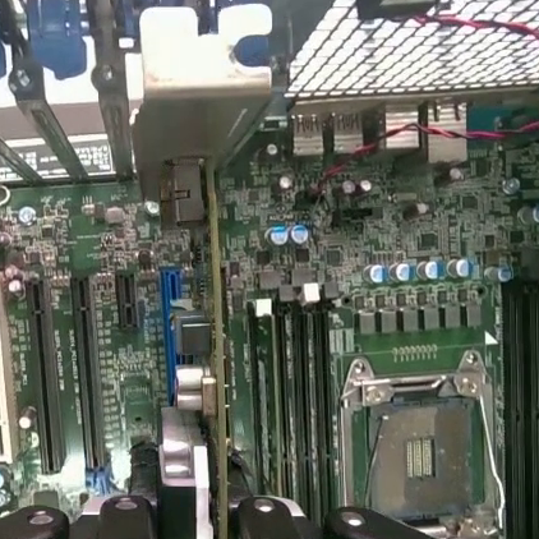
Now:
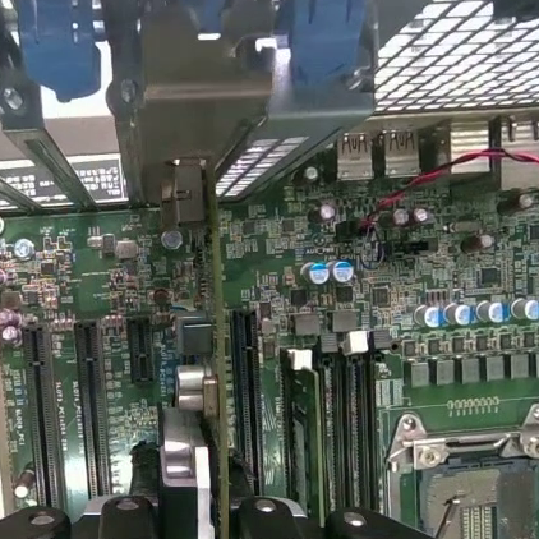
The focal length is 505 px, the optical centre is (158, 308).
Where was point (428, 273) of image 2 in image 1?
[375, 237]
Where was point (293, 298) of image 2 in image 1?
[258, 258]
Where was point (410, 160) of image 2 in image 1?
[355, 138]
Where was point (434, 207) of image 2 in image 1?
[380, 180]
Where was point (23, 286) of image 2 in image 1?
[26, 247]
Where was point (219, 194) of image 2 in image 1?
hidden
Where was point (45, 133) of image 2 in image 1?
[47, 106]
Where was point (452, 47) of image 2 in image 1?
[363, 41]
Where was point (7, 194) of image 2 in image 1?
[15, 165]
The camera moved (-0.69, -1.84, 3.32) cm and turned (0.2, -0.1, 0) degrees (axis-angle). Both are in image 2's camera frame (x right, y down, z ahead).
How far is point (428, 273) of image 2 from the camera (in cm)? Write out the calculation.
In image 1: (375, 237)
Lens distortion: small
Corrected for the turn = (375, 237) rotated by (-0.2, 0.1, 0) degrees = (376, 239)
Parallax in x = 376 - 428 = -52 px
Pixels from centre = 376 - 158 = 218 px
Depth = (focal length × move right - pixels from centre × move ahead) / parallax = (505 × (-0.69) - 218 × 3.32) / (-52) = (-348.45 - 723.76) / (-52) = -1072.21 / (-52) = 20.6 cm
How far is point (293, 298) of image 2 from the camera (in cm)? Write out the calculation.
In image 1: (258, 258)
Lens distortion: small
Corrected for the turn = (258, 258) rotated by (-0.2, 0.1, 0) degrees = (259, 260)
Parallax in y = 260 - 298 = -38 px
Pixels from centre = 260 - 308 = -48 px
Depth = (focal length × move down - pixels from centre × move ahead) / parallax = (505 × (-1.84) - (-48) × 3.32) / (-38) = (-929.2 - (-159.36)) / (-38) = -769.84 / (-38) = 20.3 cm
